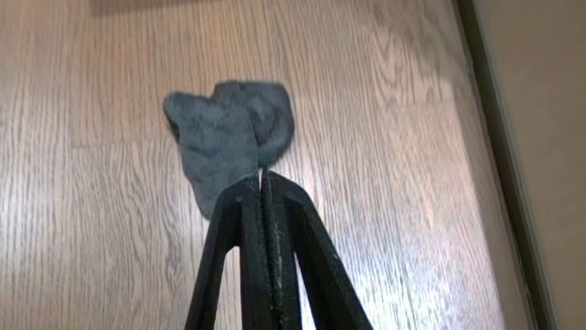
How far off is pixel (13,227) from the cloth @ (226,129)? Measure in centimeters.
28.3
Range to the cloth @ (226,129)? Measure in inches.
25.9
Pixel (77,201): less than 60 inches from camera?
yes
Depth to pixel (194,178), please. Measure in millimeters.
682
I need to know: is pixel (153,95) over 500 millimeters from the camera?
yes
